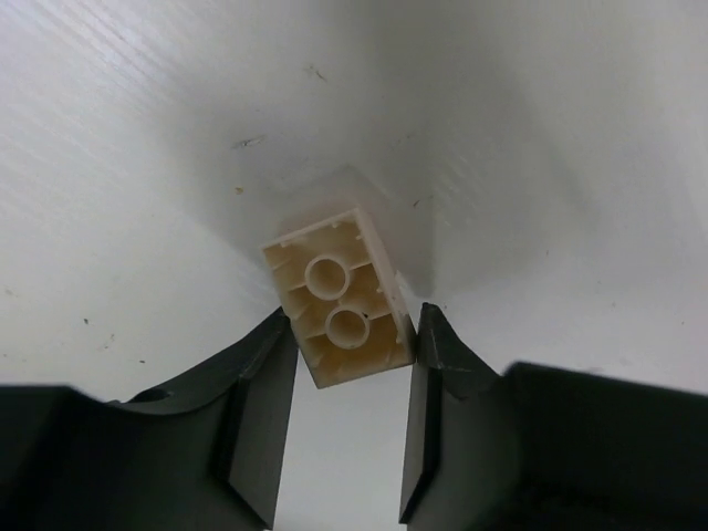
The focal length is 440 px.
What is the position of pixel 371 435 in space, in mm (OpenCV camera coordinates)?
(9, 87, 228)

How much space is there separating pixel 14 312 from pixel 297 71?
0.136 meters

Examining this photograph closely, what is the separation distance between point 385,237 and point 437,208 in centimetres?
1.8

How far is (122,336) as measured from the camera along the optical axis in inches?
6.52

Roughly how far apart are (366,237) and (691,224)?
105 millimetres

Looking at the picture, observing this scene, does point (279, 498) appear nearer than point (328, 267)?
No

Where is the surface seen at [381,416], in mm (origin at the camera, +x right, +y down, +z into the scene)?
(13, 72, 214)

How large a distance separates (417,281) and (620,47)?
0.085 m

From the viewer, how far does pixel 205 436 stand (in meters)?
0.068

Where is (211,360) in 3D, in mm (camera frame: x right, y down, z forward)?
(-32, 20, 97)

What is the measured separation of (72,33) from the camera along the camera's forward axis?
9.4 centimetres

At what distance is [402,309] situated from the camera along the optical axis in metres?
0.133

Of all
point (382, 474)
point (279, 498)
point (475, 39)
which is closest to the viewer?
point (475, 39)

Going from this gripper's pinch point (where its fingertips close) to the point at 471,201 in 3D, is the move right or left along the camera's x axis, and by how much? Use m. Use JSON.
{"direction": "right", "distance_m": 0.041}

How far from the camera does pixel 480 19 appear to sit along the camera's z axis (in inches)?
3.74

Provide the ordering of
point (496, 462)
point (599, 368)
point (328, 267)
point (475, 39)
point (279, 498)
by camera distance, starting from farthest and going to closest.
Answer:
point (279, 498), point (599, 368), point (328, 267), point (475, 39), point (496, 462)

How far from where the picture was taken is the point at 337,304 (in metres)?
0.124

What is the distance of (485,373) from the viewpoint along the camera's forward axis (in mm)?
88

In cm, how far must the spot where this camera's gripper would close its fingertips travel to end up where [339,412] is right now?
7.9

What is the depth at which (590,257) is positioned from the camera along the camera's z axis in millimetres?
145

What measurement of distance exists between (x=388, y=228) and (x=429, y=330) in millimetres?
35

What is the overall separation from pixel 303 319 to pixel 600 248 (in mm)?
100

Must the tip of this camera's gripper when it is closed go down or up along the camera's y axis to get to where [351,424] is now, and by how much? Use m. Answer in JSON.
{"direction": "down", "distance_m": 0.061}

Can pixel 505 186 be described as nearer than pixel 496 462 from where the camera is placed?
No

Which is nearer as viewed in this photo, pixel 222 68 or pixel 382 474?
pixel 222 68

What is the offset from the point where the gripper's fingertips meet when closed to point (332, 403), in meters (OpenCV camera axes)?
(-0.004, 0.046, 0.054)

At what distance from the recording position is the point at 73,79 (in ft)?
0.330
